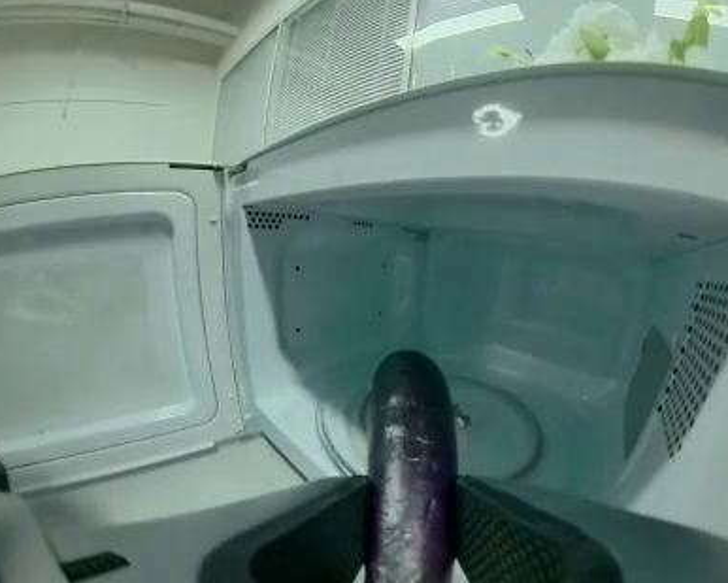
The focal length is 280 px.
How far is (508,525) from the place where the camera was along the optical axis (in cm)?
5.4

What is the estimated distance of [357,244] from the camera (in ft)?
1.061

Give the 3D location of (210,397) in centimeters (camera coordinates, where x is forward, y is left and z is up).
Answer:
(23.5, 14.1, -9.0)

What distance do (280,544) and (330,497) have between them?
0.025m

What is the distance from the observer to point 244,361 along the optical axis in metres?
0.247

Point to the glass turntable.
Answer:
[519,423]

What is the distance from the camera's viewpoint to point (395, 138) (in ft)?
0.345

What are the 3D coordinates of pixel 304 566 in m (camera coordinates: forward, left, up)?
(0.054, 0.019, -0.070)

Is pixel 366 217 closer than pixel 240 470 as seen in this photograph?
No

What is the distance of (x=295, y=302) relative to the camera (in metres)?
0.280

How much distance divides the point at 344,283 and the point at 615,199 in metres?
0.283

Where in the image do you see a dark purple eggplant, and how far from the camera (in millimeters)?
(412, 463), 92 millimeters

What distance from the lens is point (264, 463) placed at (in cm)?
23.7

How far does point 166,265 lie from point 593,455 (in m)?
0.379

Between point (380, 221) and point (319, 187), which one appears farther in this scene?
point (380, 221)

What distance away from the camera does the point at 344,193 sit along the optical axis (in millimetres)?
141

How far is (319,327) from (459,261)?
8.07 inches

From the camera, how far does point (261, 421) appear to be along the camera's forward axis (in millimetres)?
250

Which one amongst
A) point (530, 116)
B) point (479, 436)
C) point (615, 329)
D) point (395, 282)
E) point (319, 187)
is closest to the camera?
point (530, 116)
